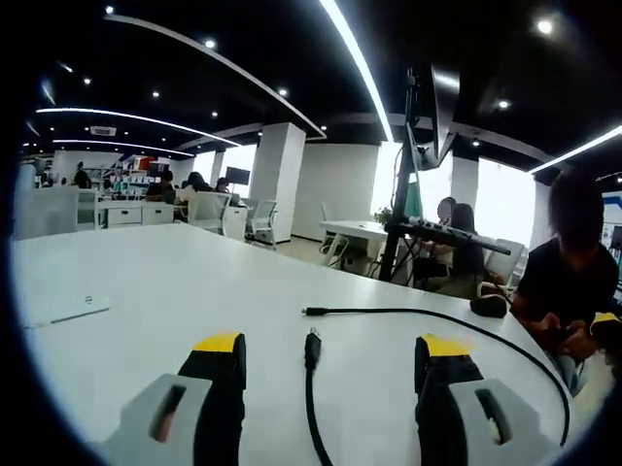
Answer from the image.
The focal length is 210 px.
Input: Depth reading at the spot at (387, 399) (inches)? Roughly is fine.
Output: 5 in
Input: Say the depth of the spot at (376, 100). Measure in inches. Roughly is fine.
Output: 92 in
Input: distance camera the spot at (190, 244)
Measure in inches. Roughly is fine.
Output: 19 in
Input: Give me the depth of the spot at (250, 73). Measure in inches. Roughly is fine.
Output: 81 in
